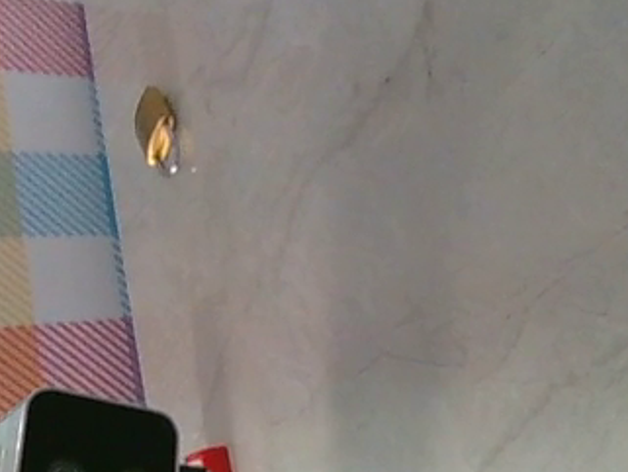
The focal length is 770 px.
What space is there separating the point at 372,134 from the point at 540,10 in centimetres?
11.7

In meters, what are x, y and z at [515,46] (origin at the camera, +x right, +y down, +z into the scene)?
(0.084, -0.078, 0.328)

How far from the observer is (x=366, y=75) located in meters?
0.415

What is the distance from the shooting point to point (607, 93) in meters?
0.291

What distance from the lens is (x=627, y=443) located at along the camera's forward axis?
28.1cm

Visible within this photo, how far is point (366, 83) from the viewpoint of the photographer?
0.415 m

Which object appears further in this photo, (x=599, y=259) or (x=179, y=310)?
(x=179, y=310)

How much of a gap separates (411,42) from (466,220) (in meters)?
0.094

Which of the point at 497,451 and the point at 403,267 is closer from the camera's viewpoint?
the point at 497,451

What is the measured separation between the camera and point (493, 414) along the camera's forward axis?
338 millimetres

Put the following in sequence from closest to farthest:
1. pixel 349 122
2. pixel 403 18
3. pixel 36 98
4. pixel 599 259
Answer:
1. pixel 599 259
2. pixel 403 18
3. pixel 349 122
4. pixel 36 98

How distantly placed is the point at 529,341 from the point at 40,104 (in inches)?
25.16

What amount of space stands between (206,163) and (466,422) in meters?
0.306

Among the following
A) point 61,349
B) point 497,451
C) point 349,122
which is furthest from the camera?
point 61,349

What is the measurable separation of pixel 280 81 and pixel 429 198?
0.512ft

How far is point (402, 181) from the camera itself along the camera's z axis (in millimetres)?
391

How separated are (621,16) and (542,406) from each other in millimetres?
154

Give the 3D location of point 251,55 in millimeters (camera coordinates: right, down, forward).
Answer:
(-40, -115, 517)

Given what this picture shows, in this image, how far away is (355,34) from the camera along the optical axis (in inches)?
16.66

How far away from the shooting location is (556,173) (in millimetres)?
311

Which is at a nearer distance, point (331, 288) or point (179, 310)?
point (331, 288)

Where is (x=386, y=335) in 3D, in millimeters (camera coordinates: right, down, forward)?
(39, 53, 403)

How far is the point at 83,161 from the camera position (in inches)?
32.11
